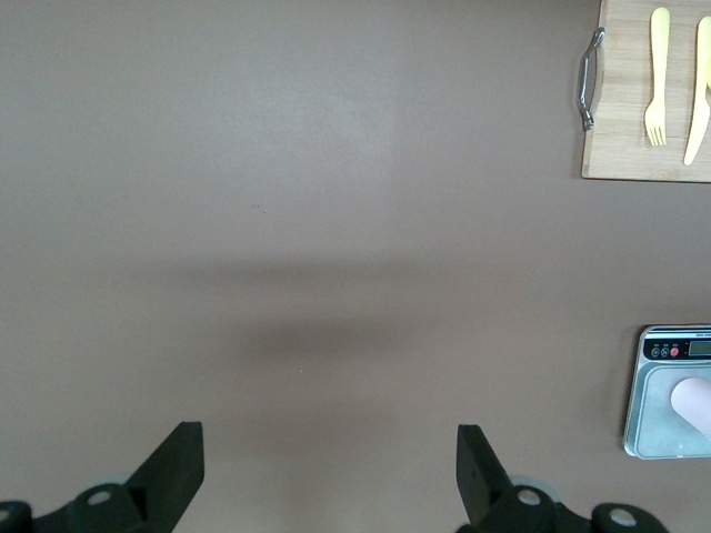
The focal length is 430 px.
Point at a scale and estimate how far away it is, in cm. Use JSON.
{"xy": [668, 426], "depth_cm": 61.0}
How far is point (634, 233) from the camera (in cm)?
58.2
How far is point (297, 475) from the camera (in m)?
0.60
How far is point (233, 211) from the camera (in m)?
0.52
